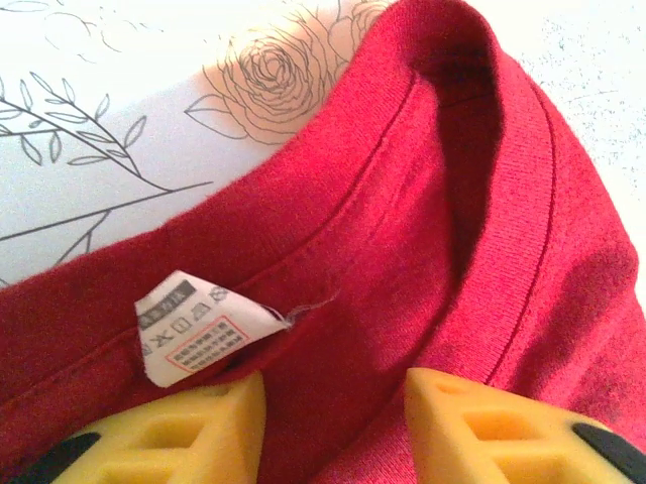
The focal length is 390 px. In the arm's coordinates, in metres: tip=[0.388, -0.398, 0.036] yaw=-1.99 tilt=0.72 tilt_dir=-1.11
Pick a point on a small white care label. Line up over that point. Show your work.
Small white care label: at (197, 328)
Going straight down, the gripper lands at: (330, 384)
Offset right in the image: about -0.032 m
Offset up in the image: about 0.016 m
Image right, in the arm's axes = (cos(yaw), sin(yaw)) = (cos(-1.99), sin(-1.99)) = (-0.407, -0.913)
Image up, in the arm's axes = (-sin(yaw), cos(yaw)) = (0.913, -0.407)
Move = offset right * image right + offset up * image up = -0.032 * (-0.407, -0.913) + 0.016 * (0.913, -0.407) = (0.028, 0.023) m
New position = tip + move = (0.388, -0.398) + (0.028, 0.023) = (0.416, -0.375) m
Distance to move = sqrt(0.028^2 + 0.023^2) = 0.036 m
Lined up to begin with (within 0.02 m)? 0.036 >= 0.02, so no
